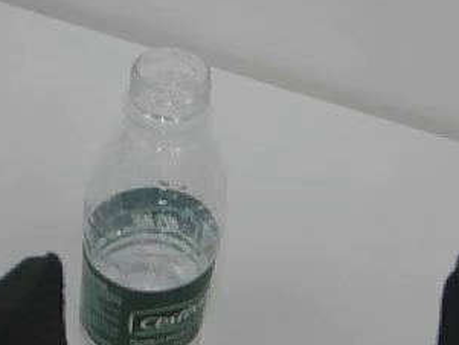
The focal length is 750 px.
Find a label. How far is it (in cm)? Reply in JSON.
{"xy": [136, 324], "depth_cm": 32.6}
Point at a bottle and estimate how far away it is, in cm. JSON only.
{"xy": [156, 190], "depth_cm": 29.7}
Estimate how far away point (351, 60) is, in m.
0.56
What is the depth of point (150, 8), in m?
0.58
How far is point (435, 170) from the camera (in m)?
0.52
